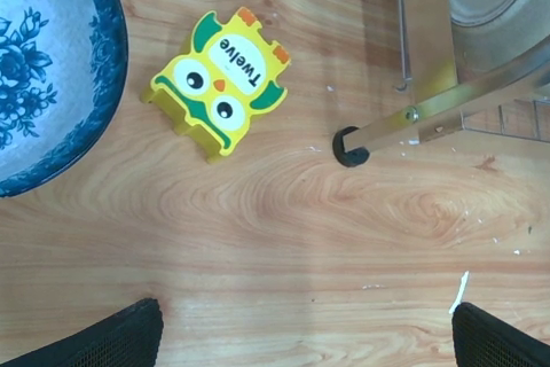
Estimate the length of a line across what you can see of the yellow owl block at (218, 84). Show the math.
True size ≈ 6.6 cm
Opposite edges: (174, 130), (263, 38)
Apparent size = √((263 - 174)² + (130 - 38)²) = 128 px
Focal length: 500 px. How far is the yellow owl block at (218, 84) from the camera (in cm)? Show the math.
Depth = focal length · true size / apparent size = 500 · 6.6 / 128 = 25.8 cm
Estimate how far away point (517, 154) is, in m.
0.380
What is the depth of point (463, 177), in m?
0.350
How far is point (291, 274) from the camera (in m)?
0.270
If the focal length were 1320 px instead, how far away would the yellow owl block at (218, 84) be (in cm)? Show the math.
Depth = focal length · true size / apparent size = 1320 · 6.6 / 128 = 68.1 cm
